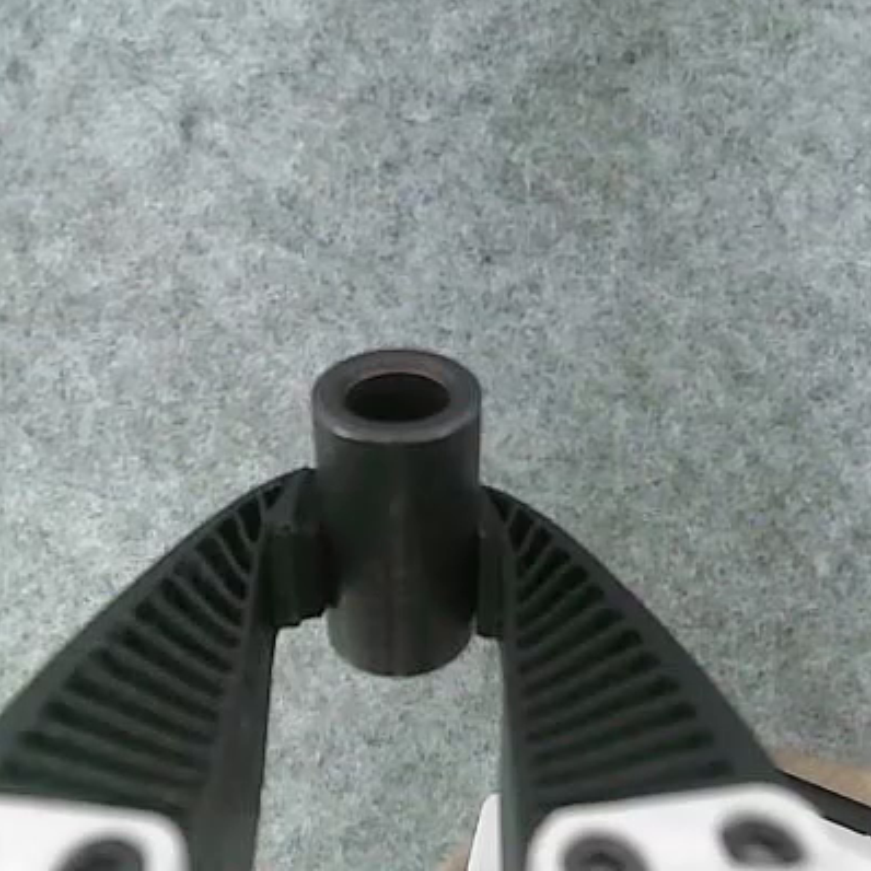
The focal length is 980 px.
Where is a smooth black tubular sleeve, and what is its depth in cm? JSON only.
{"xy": [388, 565], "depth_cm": 11.7}
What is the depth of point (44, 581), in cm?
25.1
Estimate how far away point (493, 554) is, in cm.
11.7
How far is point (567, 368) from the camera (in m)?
0.232
